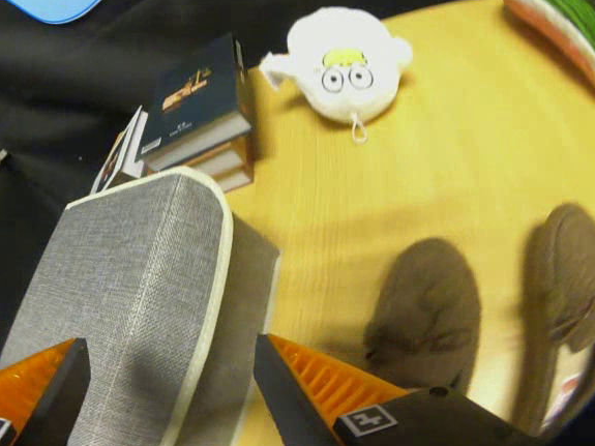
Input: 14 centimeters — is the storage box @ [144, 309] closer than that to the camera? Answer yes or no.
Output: No.
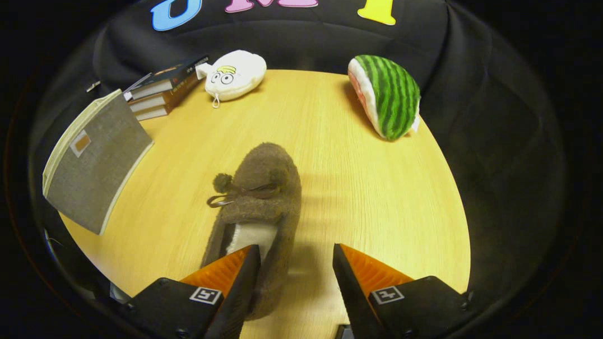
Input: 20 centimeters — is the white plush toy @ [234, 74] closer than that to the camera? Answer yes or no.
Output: No.
